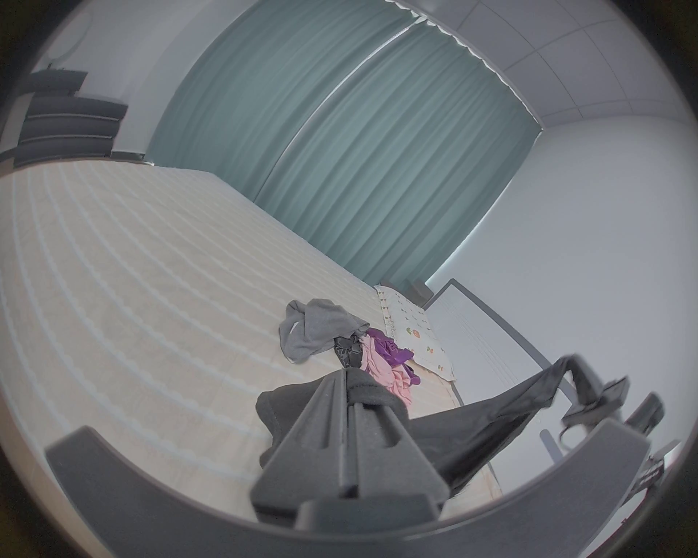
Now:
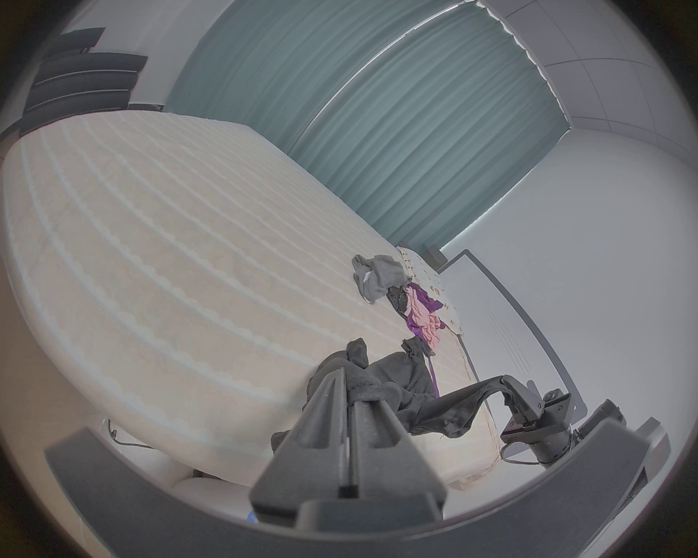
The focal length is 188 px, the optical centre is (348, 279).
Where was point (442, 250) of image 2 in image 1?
[427, 283]
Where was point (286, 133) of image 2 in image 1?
[252, 177]
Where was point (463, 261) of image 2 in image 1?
[450, 292]
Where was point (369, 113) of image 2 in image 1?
[331, 150]
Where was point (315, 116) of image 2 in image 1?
[279, 159]
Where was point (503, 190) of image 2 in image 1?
[483, 209]
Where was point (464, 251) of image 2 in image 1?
[450, 281]
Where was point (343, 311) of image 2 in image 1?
[237, 377]
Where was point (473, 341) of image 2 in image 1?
[469, 387]
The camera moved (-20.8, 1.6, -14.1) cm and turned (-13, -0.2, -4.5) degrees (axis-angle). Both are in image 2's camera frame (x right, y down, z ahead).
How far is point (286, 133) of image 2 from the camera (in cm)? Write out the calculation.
Same point in image 1: (252, 177)
Lens distortion: too large to triangulate
Depth by eye: about 129.9 cm
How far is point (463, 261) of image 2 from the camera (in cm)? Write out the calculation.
Same point in image 1: (450, 292)
Lens distortion: too large to triangulate
Depth by eye: about 146.2 cm
